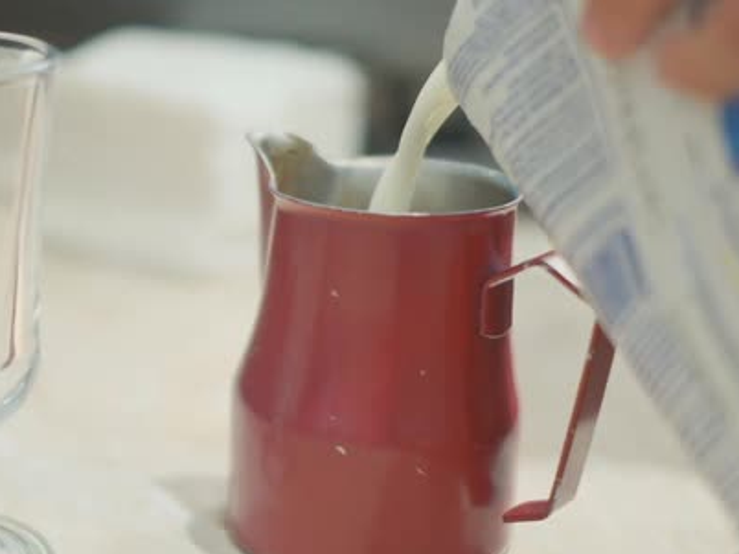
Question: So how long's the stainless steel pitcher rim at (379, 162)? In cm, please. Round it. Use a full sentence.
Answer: Based on the photo, the length of the stainless steel pitcher rim at (379, 162) is estimated at 7 cm.

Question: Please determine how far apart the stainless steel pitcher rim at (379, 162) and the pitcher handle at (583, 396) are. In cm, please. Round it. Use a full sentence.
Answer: The stainless steel pitcher rim at (379, 162) and the pitcher handle at (583, 396) sit about 10 cm from each other.

